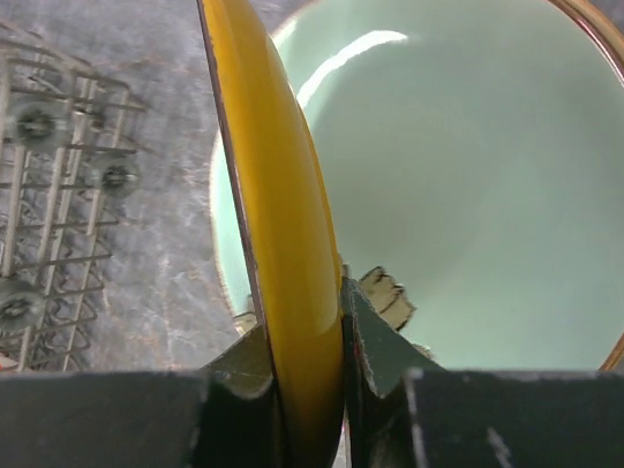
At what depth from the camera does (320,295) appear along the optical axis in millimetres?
81

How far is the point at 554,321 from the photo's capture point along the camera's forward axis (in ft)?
0.53

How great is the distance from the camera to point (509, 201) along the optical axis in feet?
0.58

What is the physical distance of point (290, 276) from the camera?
0.08 meters

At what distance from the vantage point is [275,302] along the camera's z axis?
0.246 feet

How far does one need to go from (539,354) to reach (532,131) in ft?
0.28

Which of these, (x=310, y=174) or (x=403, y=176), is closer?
(x=310, y=174)

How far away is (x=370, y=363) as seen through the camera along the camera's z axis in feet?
0.26

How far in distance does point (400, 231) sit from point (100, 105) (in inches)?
10.93

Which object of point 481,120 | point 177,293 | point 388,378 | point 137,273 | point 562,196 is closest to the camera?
point 388,378

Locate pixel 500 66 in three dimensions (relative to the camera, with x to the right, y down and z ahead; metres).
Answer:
(0.074, -0.066, 0.171)

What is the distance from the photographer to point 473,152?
186 mm

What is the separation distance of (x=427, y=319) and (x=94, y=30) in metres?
0.35

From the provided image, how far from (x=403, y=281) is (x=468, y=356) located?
0.142 ft

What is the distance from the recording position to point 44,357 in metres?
0.41

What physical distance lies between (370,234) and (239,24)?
0.482ft

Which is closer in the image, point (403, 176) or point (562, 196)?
point (562, 196)

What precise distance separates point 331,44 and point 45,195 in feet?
1.14

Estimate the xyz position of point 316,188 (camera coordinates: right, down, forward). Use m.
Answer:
(0.001, -0.009, 0.089)

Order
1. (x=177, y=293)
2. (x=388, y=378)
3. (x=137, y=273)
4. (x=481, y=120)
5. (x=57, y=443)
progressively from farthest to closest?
(x=137, y=273) > (x=177, y=293) > (x=481, y=120) > (x=388, y=378) > (x=57, y=443)

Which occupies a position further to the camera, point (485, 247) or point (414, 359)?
point (485, 247)

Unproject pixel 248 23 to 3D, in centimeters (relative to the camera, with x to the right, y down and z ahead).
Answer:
(-1.2, -4.0, 8.6)

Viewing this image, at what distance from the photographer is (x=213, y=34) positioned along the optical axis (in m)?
0.08
